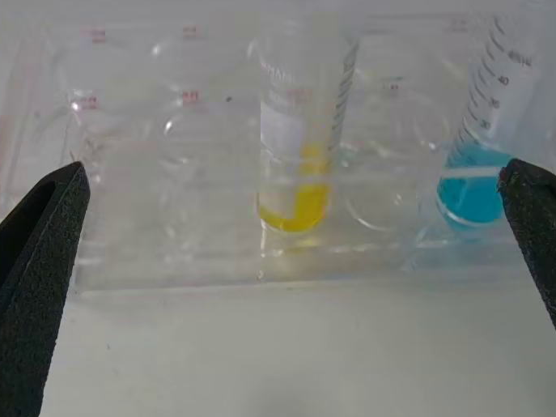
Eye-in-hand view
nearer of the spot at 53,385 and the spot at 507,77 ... The spot at 507,77.
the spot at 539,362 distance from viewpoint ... 8.8 in.
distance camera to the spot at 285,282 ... 9.3 in.
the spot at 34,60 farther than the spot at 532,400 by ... 3.5 in.
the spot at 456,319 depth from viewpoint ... 9.1 in.
